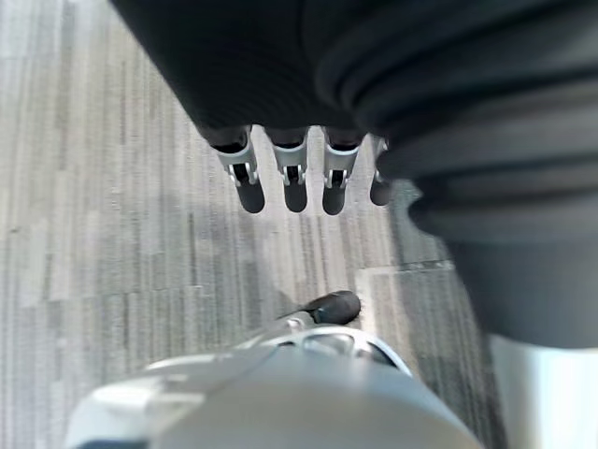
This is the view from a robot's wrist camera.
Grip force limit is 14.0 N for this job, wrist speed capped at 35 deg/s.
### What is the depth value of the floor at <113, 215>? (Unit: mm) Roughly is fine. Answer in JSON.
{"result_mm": 576}

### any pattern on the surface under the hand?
It has uneven light and dark grey-beige streaks running in narrow stripes.

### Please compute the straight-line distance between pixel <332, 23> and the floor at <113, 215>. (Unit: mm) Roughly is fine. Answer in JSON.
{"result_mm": 656}

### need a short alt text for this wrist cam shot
Robot hand with dark fingertips above a streaky grey floor

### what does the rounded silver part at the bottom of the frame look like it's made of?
smooth metal or plastic

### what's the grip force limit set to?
The grip force limit is 14.0 N.

